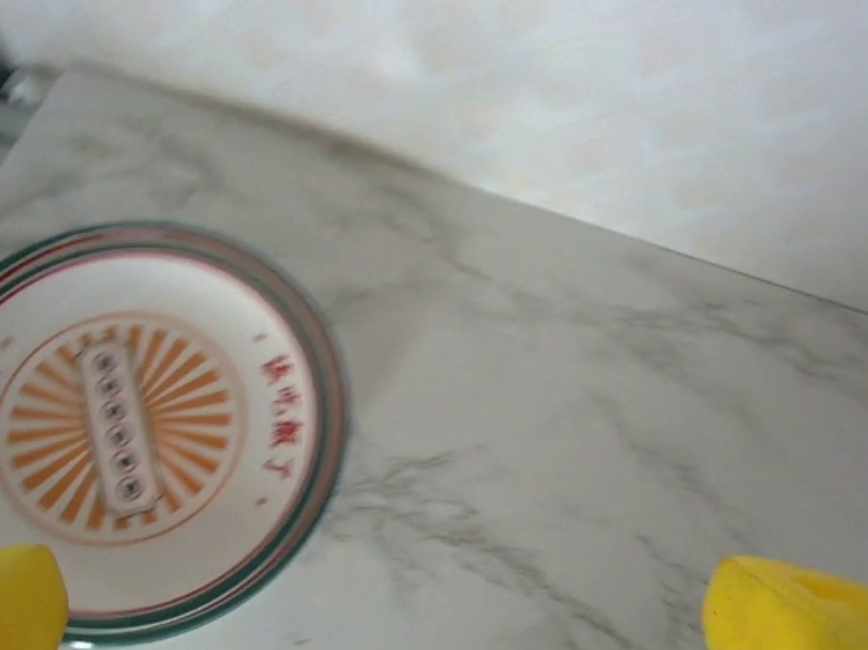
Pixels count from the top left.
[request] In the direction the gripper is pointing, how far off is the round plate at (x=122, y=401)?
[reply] About 19.2 cm.
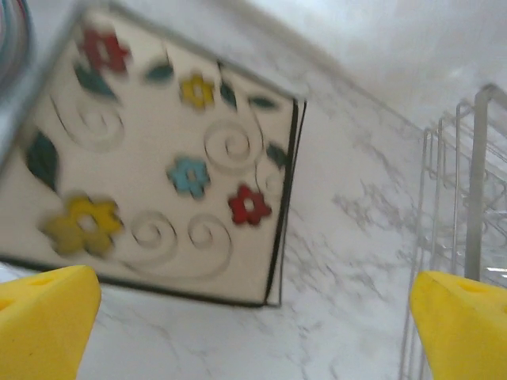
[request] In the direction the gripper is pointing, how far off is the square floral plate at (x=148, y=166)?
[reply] About 15.4 cm.
